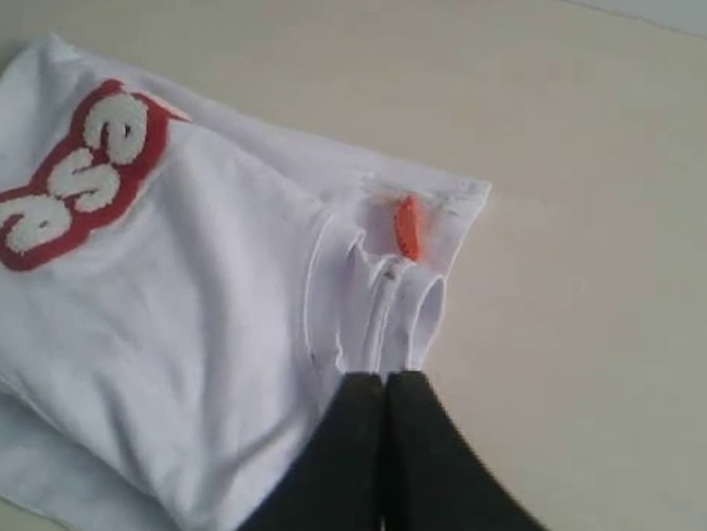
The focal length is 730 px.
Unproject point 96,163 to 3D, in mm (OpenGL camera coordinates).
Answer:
(-147, 58, -425)

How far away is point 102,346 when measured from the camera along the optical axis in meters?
0.361

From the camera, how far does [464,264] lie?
0.420 metres

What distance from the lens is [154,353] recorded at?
1.198 feet

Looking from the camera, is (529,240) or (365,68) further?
(365,68)

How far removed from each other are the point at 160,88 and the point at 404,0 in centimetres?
20.2

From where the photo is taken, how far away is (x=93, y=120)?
43.7 centimetres

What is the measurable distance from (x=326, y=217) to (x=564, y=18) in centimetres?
27.8

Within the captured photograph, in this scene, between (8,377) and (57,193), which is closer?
(8,377)

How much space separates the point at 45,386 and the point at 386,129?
0.254 metres

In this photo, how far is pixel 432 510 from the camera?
79mm

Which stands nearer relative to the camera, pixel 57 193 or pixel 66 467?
pixel 66 467

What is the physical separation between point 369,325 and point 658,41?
0.337 meters

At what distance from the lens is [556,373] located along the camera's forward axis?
0.382 m

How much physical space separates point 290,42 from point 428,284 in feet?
0.833

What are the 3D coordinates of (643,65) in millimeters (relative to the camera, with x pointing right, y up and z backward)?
(207, 143, -516)

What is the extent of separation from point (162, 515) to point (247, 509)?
0.144 ft

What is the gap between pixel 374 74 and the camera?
50.8 cm

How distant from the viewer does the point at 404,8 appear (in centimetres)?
54.9

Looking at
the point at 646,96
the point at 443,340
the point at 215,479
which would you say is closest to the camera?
the point at 215,479

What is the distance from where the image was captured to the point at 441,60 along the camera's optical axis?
1.694ft

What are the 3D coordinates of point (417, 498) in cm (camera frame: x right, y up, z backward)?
(0.7, -2.5, -8.1)

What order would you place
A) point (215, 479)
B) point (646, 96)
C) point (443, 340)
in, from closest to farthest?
point (215, 479), point (443, 340), point (646, 96)
